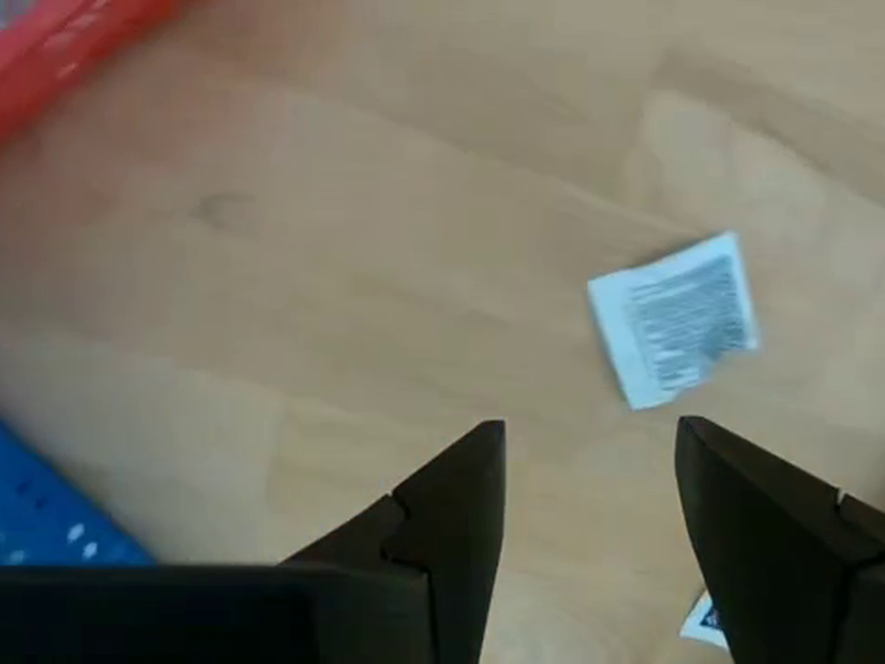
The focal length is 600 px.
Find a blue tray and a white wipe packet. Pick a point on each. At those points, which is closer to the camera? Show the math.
Blue tray: at (13, 517), depth ≈ 17.5 cm
White wipe packet: at (673, 315), depth ≈ 19.9 cm
Comparison: 17.5 < 19.9
Closer: blue tray
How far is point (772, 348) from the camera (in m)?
0.207
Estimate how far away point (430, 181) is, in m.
0.179
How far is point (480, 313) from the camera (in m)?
0.195
